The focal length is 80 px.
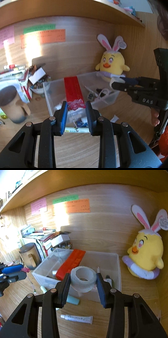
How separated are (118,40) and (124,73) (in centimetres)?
19.3

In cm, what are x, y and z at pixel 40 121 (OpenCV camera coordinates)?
(-14.6, 13.0, 22.0)

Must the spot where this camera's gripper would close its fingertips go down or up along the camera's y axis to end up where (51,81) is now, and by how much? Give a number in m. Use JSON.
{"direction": "up", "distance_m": 0.044}

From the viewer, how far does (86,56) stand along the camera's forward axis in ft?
1.414

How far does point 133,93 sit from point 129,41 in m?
0.375

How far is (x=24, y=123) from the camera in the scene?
0.195 meters

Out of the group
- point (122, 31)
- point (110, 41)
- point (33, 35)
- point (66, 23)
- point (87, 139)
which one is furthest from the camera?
point (110, 41)

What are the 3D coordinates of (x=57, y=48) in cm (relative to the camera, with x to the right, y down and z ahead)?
(-12.3, -16.9, 33.0)

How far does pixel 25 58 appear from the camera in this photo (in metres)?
0.275

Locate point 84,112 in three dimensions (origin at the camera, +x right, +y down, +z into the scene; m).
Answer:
(0.001, 0.085, 0.226)

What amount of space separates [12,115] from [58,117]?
217mm

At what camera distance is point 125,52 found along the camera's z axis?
39.5 cm

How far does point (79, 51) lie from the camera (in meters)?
0.393

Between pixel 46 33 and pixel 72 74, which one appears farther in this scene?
pixel 72 74

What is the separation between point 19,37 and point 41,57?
0.490ft

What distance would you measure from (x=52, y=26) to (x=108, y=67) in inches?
13.19

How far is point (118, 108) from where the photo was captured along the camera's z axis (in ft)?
0.975

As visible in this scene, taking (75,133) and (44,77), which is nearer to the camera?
(75,133)

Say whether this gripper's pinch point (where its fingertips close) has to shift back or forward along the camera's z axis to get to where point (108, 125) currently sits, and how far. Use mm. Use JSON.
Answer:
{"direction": "back", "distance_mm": 66}

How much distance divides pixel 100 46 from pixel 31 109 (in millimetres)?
485

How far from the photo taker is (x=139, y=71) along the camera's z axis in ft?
1.142

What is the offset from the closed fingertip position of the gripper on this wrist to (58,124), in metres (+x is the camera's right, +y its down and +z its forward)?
(-0.012, 0.005, -0.063)

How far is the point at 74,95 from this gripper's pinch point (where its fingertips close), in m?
0.137

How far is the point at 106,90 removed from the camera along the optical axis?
309mm

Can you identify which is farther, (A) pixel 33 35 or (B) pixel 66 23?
(B) pixel 66 23

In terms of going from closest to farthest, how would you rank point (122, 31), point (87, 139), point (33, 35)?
point (87, 139) → point (33, 35) → point (122, 31)

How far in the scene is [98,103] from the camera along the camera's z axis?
238mm
